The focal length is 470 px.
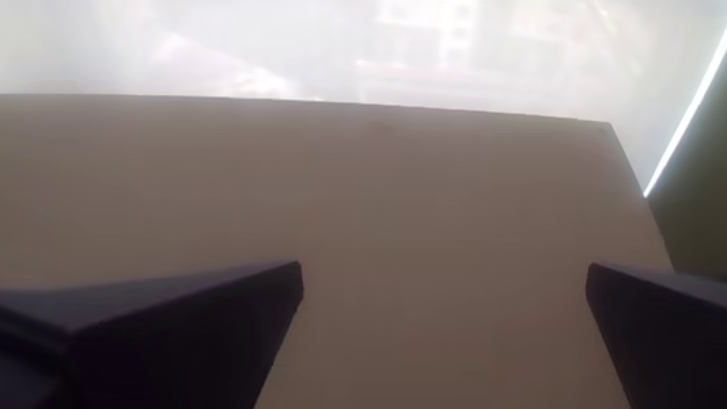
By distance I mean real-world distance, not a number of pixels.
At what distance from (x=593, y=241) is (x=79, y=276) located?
0.52m

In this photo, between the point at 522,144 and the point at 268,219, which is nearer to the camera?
the point at 268,219

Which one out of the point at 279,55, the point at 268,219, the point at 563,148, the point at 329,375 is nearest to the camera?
the point at 329,375

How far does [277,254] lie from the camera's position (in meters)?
0.43

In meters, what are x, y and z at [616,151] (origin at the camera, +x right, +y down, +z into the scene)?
(0.315, -0.063, 0.523)

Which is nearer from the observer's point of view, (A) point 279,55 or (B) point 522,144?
(B) point 522,144

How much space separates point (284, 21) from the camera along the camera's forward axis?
0.73m

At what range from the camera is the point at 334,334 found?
0.38m

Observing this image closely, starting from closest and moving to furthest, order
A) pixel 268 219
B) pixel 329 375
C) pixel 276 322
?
pixel 276 322 → pixel 329 375 → pixel 268 219

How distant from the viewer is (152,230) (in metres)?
0.45

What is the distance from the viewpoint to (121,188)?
1.574 ft

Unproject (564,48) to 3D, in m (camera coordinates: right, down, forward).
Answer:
(0.330, -0.259, 0.693)

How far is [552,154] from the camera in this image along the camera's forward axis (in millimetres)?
517

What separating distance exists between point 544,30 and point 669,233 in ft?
2.39

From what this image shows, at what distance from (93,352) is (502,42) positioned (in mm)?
762

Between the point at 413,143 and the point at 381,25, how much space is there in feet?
0.96

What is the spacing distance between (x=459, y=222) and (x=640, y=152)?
2.058 ft

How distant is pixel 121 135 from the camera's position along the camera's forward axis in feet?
1.76

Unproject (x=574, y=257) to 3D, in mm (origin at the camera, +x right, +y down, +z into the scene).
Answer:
(203, 55, 422)

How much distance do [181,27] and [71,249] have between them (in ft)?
1.64

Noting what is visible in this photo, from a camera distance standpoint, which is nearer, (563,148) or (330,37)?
(563,148)

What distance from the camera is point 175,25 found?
76.1 cm

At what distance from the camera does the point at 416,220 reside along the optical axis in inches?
17.94
